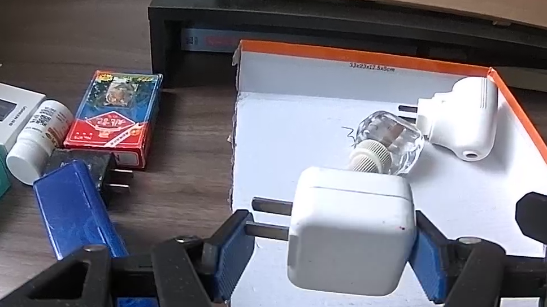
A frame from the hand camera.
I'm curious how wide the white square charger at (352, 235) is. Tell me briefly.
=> The white square charger at (352, 235) measures 3.9 cm across.
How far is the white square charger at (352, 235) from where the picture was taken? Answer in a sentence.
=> From the viewpoint of this photo, the white square charger at (352, 235) is 12.5 cm away.
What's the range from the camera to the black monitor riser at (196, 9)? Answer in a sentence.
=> The black monitor riser at (196, 9) sits 29.9 cm from the camera.
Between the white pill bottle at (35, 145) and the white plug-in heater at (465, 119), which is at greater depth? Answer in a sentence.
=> Out of the white pill bottle at (35, 145) and the white plug-in heater at (465, 119), the one further from the camera is the white plug-in heater.
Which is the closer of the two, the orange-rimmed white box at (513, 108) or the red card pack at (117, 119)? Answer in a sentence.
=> Between the orange-rimmed white box at (513, 108) and the red card pack at (117, 119), the one more in the foreground is the red card pack.
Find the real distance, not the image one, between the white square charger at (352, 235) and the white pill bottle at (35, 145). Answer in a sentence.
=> A string stretched from the white square charger at (352, 235) to the white pill bottle at (35, 145) would measure 22.5 cm.
